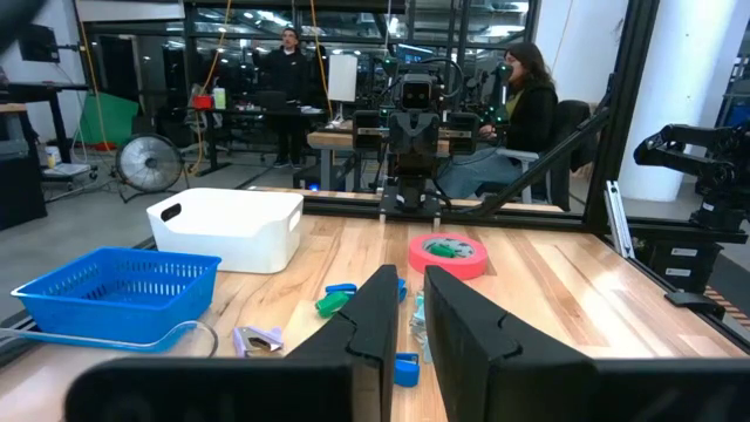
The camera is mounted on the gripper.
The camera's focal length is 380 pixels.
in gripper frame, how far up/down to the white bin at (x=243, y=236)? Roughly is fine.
down: 14 centimetres
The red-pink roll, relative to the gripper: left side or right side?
right
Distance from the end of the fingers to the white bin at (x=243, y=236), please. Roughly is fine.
43 centimetres
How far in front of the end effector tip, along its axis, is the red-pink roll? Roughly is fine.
38 centimetres
